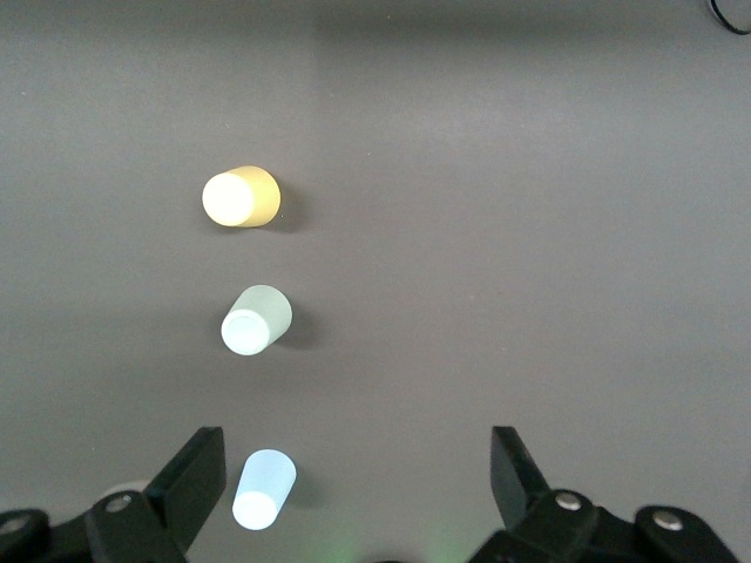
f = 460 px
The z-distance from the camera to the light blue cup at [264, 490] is 58.0 cm.
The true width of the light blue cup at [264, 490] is 6.6 cm.
